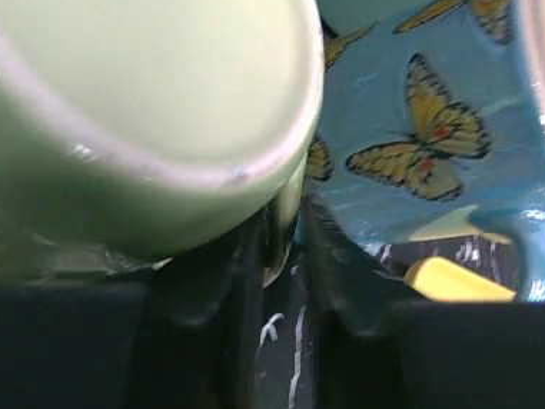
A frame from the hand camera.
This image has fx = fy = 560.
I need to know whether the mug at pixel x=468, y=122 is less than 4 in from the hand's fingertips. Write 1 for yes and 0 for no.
1

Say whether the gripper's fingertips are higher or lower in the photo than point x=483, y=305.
higher

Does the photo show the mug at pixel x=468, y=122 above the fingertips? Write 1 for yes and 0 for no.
1

